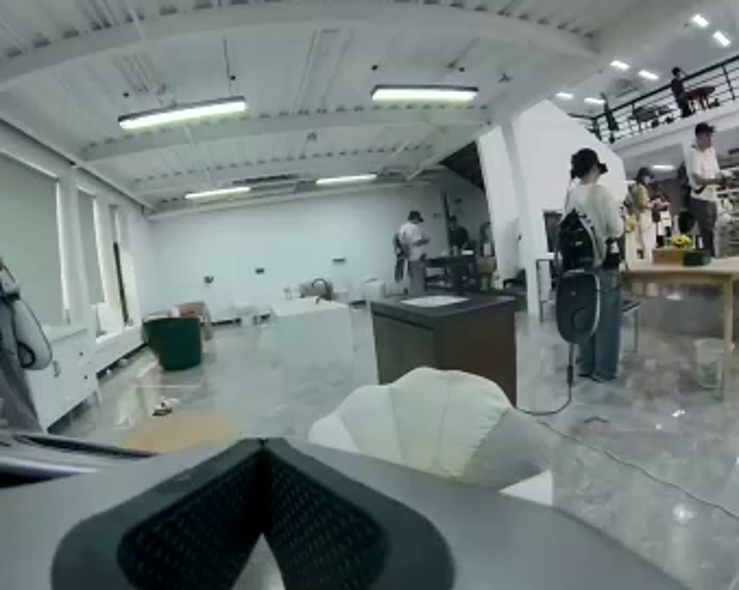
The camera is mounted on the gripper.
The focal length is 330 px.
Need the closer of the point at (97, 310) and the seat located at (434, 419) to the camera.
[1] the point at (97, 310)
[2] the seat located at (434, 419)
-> 2
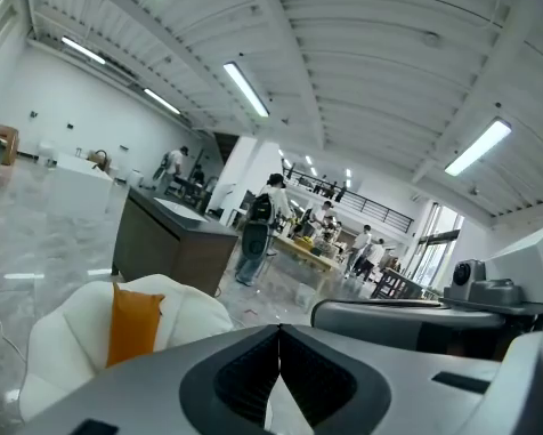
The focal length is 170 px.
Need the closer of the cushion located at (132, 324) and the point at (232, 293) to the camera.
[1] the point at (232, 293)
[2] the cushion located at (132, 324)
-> 2
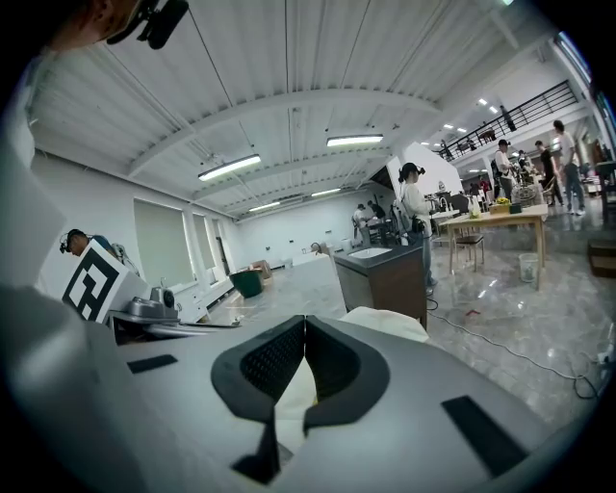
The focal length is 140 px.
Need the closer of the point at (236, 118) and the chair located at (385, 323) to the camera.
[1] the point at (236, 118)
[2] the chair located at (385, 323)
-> 2
